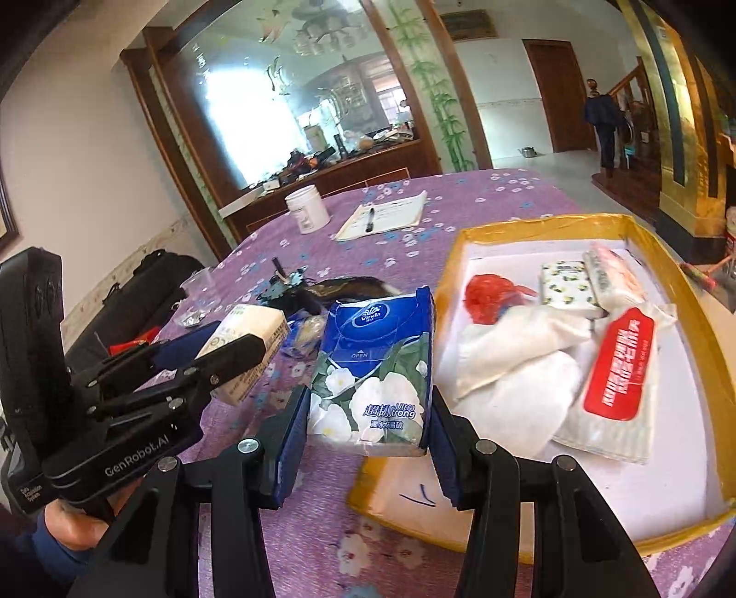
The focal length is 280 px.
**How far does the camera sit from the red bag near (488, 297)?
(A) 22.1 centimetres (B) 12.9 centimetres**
(A) 22.1 centimetres

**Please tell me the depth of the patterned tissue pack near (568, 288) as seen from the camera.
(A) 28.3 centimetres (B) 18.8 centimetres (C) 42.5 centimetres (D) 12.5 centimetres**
(B) 18.8 centimetres

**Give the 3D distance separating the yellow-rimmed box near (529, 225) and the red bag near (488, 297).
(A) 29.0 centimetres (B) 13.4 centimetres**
(B) 13.4 centimetres

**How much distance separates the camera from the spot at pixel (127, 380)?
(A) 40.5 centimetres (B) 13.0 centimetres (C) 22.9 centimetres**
(B) 13.0 centimetres

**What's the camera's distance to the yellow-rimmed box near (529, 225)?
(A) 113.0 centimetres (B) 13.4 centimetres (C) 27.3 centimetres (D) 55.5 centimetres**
(C) 27.3 centimetres

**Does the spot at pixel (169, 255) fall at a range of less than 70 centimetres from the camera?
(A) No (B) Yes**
(A) No

